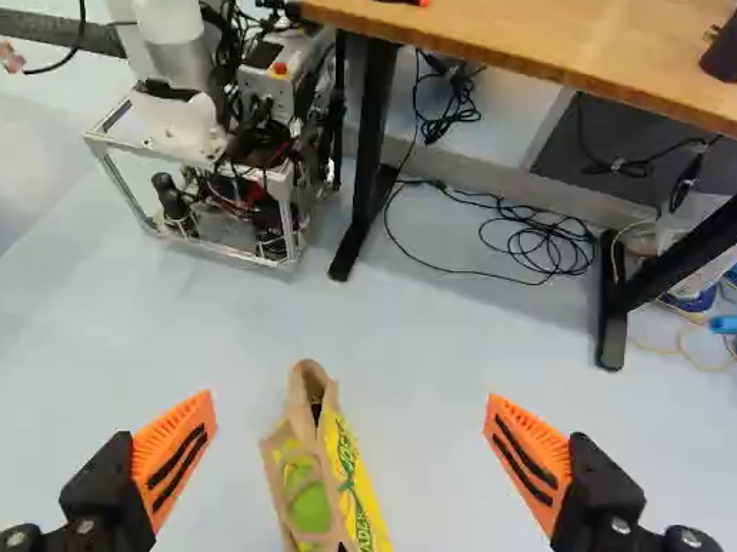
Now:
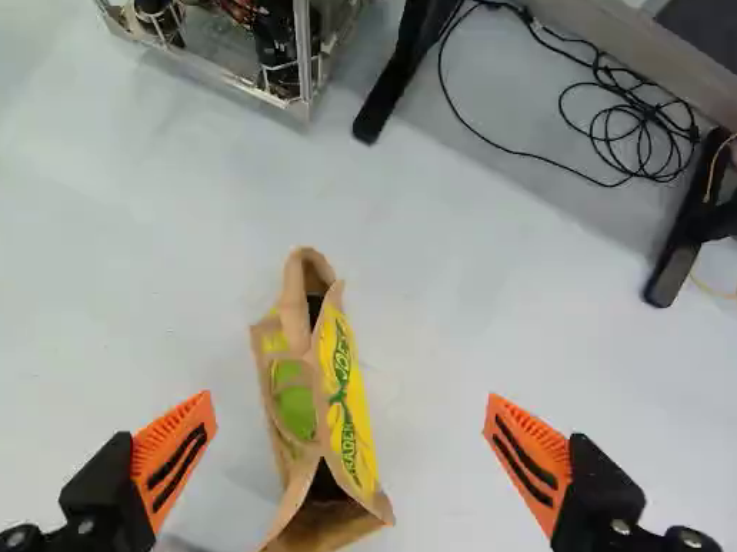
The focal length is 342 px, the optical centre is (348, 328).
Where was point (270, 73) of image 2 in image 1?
[264, 246]
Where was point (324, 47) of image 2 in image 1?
[302, 225]
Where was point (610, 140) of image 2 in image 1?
[526, 253]
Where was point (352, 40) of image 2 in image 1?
[320, 218]
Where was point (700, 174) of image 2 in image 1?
[606, 263]
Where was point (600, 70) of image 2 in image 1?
[503, 209]
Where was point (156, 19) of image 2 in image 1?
[180, 222]
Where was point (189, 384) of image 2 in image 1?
[204, 509]
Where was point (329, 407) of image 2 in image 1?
[340, 495]
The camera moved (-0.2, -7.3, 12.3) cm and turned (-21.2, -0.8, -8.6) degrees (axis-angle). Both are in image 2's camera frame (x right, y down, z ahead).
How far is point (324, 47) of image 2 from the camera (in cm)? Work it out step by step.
In image 1: (302, 225)
Lens distortion: small
Corrected for the turn = (302, 225) rotated by (21.2, 0.8, 8.6) degrees = (328, 55)
Parallax in y = 55 - 47 = 8 px, too small to triangulate
Depth: about 73.6 cm
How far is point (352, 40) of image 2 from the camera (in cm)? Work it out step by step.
In image 1: (320, 218)
Lens distortion: small
Corrected for the turn = (320, 218) rotated by (21.2, 0.8, 8.6) degrees = (351, 48)
Parallax in y = 48 - 40 = 8 px, too small to triangulate
Depth: about 88.4 cm
